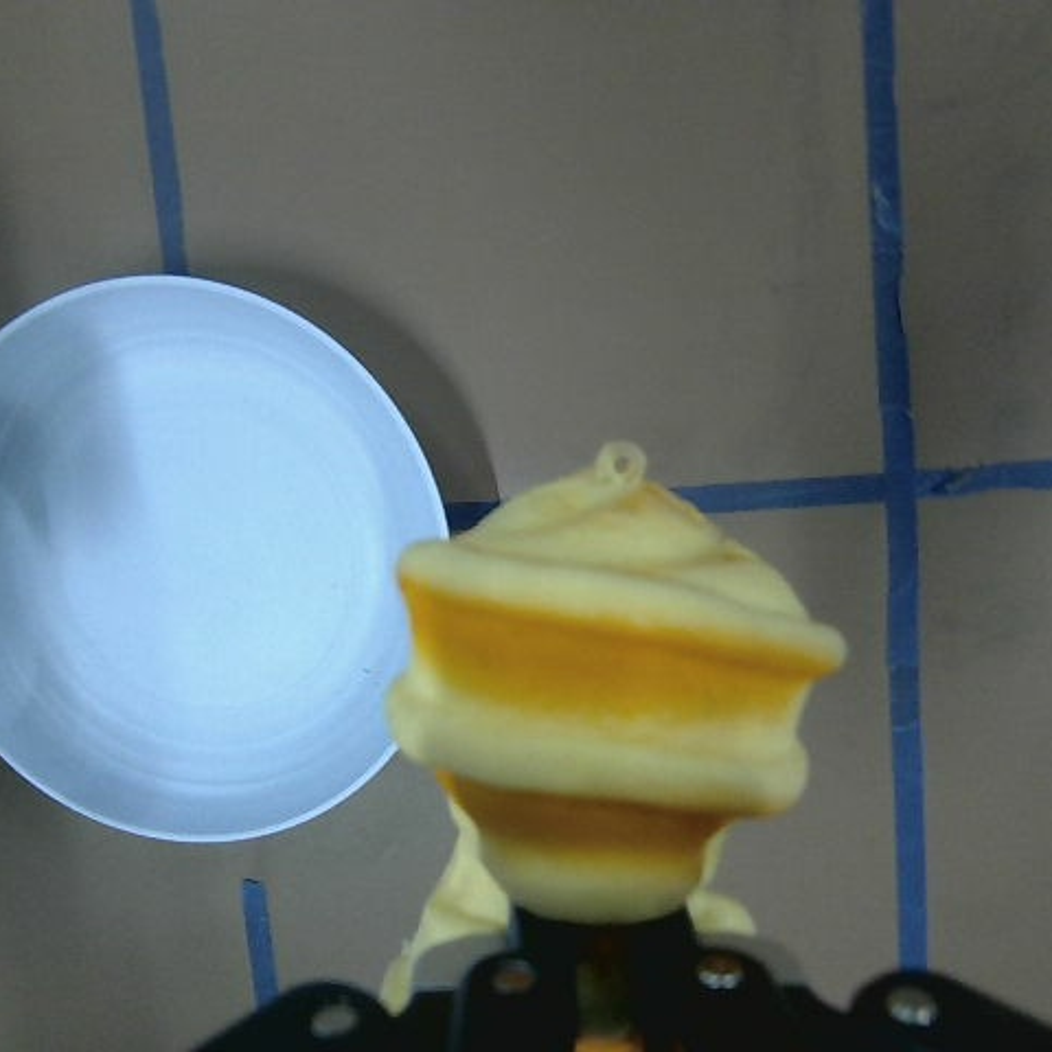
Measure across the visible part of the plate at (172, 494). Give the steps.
Real size ≈ 19.8 cm
Edges: (105, 823), (229, 287)
Size in pixels = √((229 - 105)² + (823 - 287)²) = 550 px
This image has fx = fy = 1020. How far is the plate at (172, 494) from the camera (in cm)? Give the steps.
Distance from the camera = focal length · real size / size in pixels = 1020 · 19.8 / 550 = 36.7 cm
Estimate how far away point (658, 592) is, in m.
0.13
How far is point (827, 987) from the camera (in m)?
0.37
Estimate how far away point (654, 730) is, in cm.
13.0
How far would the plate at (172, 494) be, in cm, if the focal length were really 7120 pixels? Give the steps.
Distance from the camera = focal length · real size / size in pixels = 7120 · 19.8 / 550 = 256.3 cm
